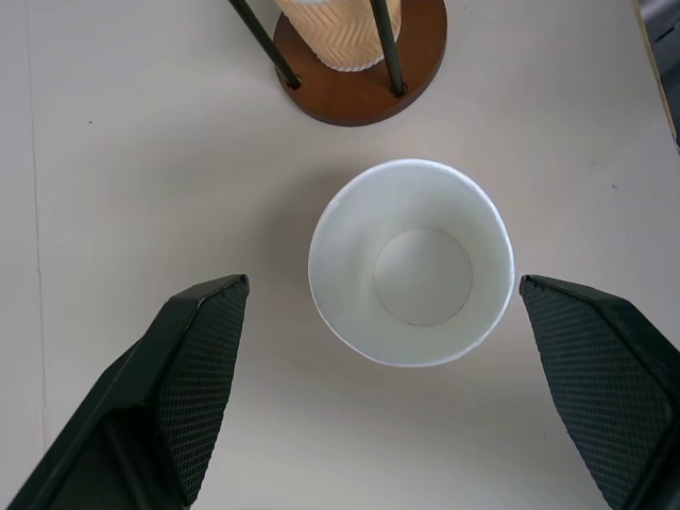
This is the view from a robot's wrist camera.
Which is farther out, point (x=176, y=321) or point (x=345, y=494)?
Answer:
Point (x=345, y=494)
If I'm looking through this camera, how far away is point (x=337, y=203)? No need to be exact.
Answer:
163 mm
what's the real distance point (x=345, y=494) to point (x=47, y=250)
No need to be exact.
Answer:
275 mm
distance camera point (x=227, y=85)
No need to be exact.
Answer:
275 mm
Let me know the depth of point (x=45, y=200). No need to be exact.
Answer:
314 mm
